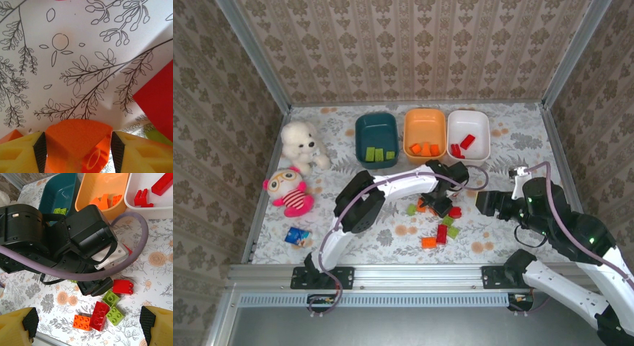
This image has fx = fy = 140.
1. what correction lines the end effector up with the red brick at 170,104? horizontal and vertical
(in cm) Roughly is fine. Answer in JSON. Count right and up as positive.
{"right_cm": 4, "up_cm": 4}
